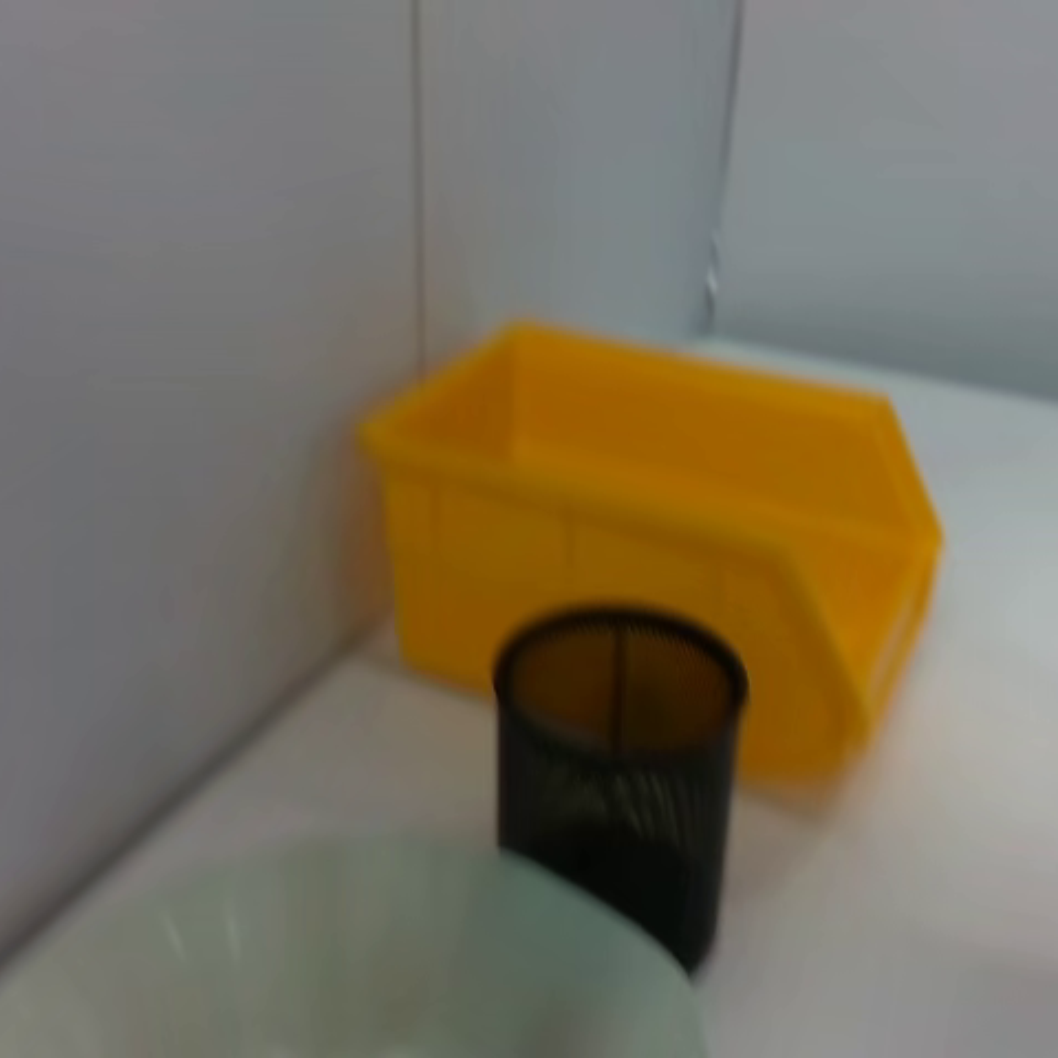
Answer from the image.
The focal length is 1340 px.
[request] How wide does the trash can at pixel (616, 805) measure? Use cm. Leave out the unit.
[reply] 7.4
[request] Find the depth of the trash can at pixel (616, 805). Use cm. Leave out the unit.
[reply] 41.1
